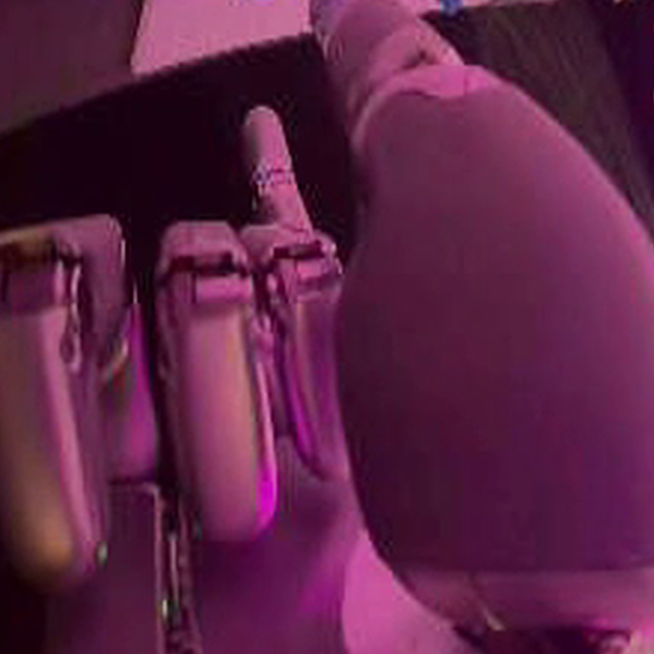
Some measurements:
From the camera, the surface at (170, 54) is more distant than the surface at (102, 1) by 5 cm.
From the camera, the surface at (179, 28) is more distant than the surface at (81, 43) by 2 cm.
From where the picture was taken, the surface at (69, 25) is about 11 cm away.
